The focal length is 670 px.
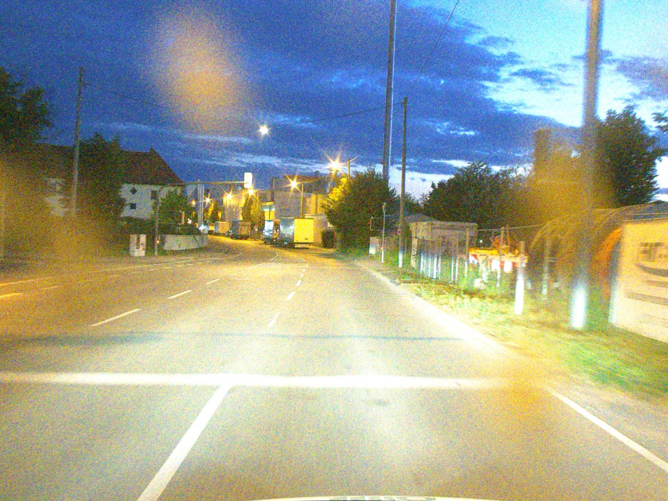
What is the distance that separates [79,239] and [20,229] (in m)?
3.34

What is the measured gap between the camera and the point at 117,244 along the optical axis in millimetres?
44679

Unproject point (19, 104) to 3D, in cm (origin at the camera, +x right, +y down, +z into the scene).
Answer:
(-2183, -966, 4720)

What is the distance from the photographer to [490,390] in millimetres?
7230

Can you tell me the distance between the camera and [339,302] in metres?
18.0

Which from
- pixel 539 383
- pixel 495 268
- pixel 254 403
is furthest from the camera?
pixel 495 268

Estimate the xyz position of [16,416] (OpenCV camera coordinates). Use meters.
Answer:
(-2.73, 1.36, 5.86)

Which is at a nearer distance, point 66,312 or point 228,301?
point 66,312

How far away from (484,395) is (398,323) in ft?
20.7

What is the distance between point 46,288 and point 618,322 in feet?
52.3

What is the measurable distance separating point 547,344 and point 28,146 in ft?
148

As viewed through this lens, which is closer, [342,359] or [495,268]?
[342,359]

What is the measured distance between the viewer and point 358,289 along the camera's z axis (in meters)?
23.1

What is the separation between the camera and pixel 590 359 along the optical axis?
8537 mm

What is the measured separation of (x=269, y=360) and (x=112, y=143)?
142ft

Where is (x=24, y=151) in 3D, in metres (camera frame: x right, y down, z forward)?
(-21.49, -6.56, 47.14)

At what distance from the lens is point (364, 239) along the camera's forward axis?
64752 millimetres

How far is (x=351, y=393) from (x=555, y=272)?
8533mm

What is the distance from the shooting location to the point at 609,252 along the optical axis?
12.0 m

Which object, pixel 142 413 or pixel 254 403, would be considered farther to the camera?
pixel 254 403

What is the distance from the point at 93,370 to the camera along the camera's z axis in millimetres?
7964

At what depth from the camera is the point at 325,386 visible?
7221 mm

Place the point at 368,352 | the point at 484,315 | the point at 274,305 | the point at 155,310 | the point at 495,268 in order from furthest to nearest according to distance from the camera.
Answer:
the point at 495,268, the point at 274,305, the point at 155,310, the point at 484,315, the point at 368,352
